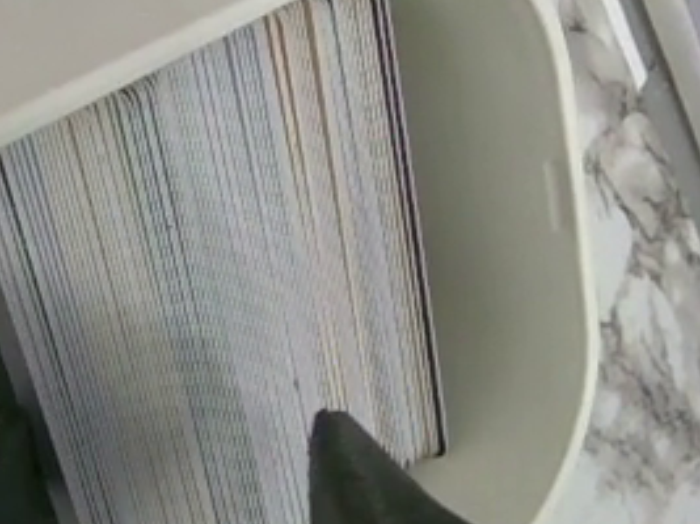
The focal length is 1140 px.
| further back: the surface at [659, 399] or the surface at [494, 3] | the surface at [659, 399] |
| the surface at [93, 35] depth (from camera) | 131 millimetres |
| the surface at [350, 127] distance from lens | 169 millimetres |
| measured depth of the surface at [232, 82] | 153 millimetres |
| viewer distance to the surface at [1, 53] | 133 millimetres |
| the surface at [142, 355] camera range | 154 millimetres |
